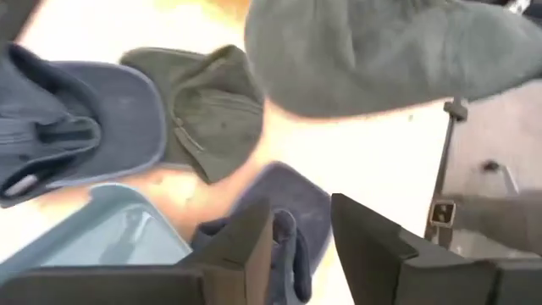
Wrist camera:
In the gripper frame, the vertical correction needed to align with the dark grey cap located at x=351, y=58 is 5.4 centimeters up.
Measured sideways from the fingers, the position of the dark grey cap located at x=351, y=58 is 4.0 centimeters to the right.
Looking down the gripper's axis, the fingertips are behind the dark grey cap located at x=351, y=58 by 9.2 centimeters.
